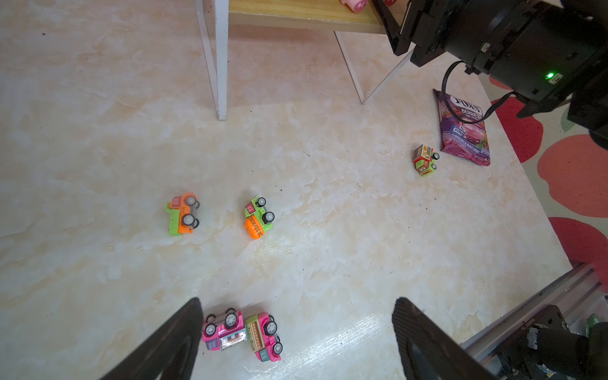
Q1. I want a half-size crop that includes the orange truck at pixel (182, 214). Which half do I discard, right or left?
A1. Right.

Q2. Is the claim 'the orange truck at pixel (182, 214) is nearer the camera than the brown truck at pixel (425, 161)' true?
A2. Yes.

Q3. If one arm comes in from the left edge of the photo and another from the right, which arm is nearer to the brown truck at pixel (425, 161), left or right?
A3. Right.

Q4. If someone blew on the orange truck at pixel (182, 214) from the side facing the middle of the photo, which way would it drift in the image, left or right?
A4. Left.

